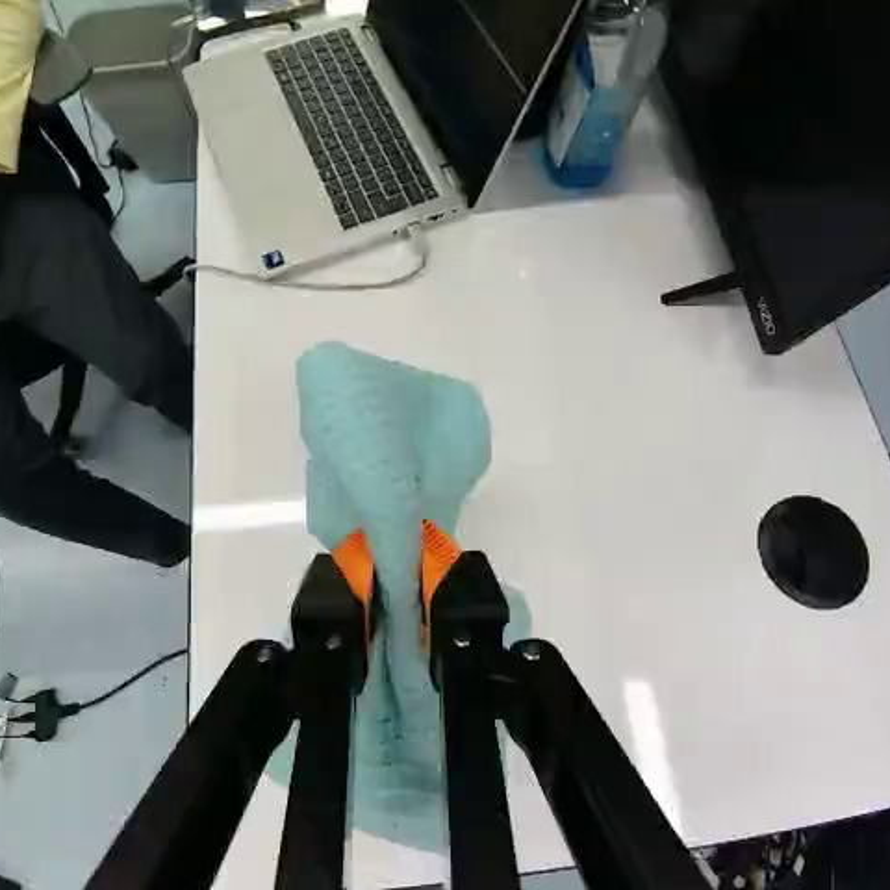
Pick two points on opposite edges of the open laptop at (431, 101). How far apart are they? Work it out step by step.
Physical size: about 32.7 cm
Endpoints: (221, 176), (555, 58)
Size in pixels = sqrt((555 - 221)^2 + (176 - 58)^2) = 354 px
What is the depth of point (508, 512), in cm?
36.6
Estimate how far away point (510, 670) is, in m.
0.119
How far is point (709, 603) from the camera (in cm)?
34.2
